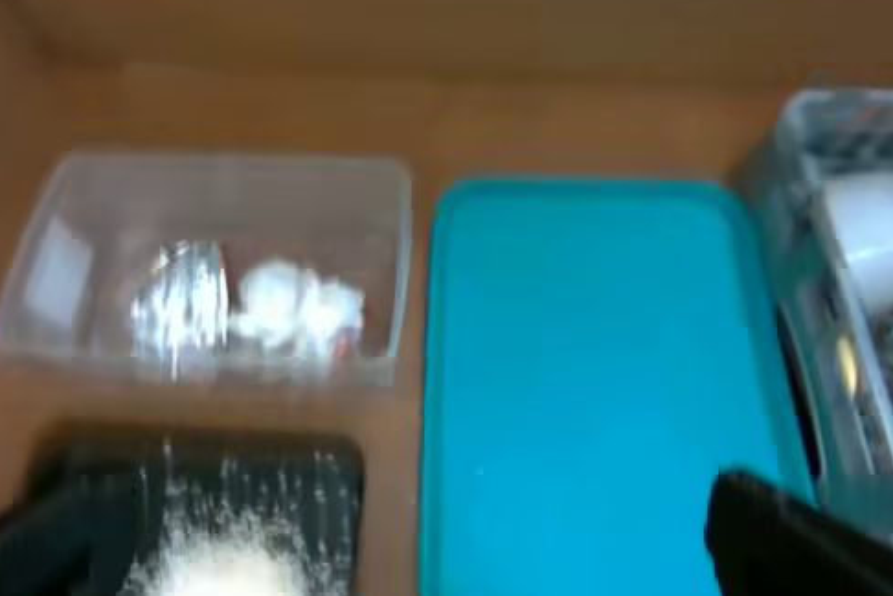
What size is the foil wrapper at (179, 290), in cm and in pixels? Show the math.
Real size ≈ 10.1 cm
Edges: (179, 243), (179, 352)
Apparent size = 352 - 243 = 109 px
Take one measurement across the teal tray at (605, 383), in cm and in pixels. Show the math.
Real size ≈ 30.7 cm
Edges: (425, 393), (789, 393)
Apparent size = 789 - 425 = 364 px
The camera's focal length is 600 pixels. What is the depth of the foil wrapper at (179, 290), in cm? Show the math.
Distance from the camera = focal length · real size / apparent size = 600 · 10.1 / 109 = 55.6 cm
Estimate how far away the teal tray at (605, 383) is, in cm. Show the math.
Distance from the camera = focal length · real size / apparent size = 600 · 30.7 / 364 = 50.6 cm
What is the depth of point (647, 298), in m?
0.55
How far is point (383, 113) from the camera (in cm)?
66.7
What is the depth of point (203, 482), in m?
0.49
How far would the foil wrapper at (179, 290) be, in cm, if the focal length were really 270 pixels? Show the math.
Distance from the camera = focal length · real size / apparent size = 270 · 10.1 / 109 = 25.0 cm
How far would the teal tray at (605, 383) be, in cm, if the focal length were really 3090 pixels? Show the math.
Distance from the camera = focal length · real size / apparent size = 3090 · 30.7 / 364 = 260.6 cm
